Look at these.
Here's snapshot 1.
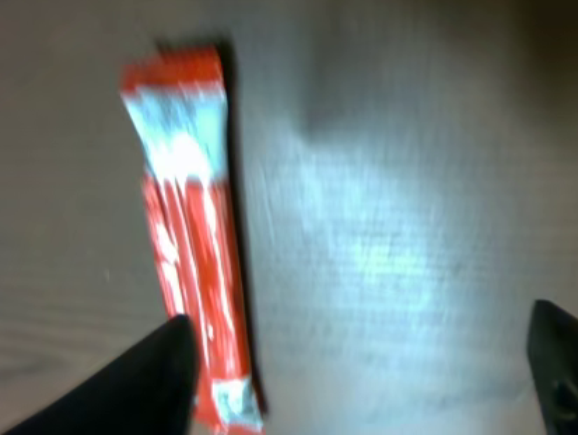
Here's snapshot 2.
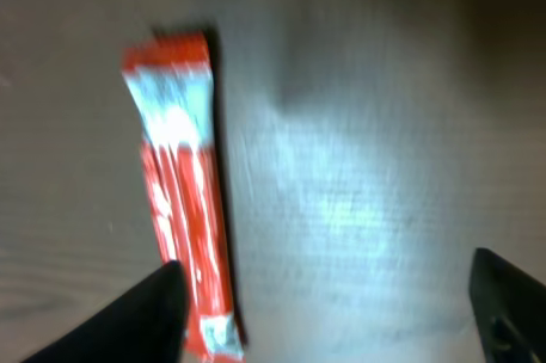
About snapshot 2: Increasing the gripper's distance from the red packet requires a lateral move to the right.
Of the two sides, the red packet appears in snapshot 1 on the left.
